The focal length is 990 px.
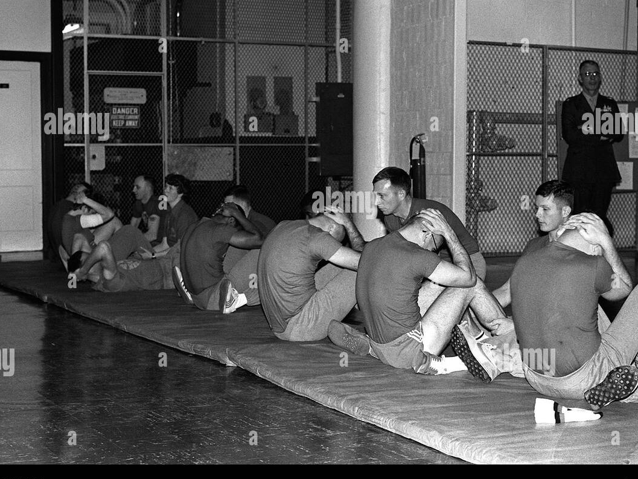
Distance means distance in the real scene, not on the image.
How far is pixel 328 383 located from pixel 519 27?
8801mm

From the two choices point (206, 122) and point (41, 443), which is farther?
point (206, 122)

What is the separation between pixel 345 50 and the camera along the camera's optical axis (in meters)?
15.5

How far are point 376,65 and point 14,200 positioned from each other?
575 centimetres

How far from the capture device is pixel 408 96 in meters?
11.3

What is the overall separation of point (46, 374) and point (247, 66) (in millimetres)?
9160

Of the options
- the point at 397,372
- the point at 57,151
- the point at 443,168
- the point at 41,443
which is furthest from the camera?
the point at 57,151

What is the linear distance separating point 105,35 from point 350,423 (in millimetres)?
9760

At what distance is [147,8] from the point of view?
14253 mm

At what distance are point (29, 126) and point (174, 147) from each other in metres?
2.02

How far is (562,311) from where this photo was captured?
4.85 meters

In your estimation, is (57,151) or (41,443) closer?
(41,443)

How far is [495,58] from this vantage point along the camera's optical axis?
42.3 ft

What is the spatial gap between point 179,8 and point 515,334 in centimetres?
985

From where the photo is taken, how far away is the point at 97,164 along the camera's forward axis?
1405cm

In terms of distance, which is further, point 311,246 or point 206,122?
point 206,122

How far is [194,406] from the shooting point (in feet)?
18.5

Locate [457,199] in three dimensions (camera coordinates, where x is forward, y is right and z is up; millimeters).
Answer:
(10789, 1516, 435)

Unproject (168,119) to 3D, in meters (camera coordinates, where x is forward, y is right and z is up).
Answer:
(14.45, -2.18, 1.74)

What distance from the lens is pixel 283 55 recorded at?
15223mm

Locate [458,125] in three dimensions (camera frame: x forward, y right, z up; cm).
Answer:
(1077, 152, 125)

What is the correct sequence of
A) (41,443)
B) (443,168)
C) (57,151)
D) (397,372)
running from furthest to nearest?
1. (57,151)
2. (443,168)
3. (397,372)
4. (41,443)

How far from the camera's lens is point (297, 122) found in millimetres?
15351
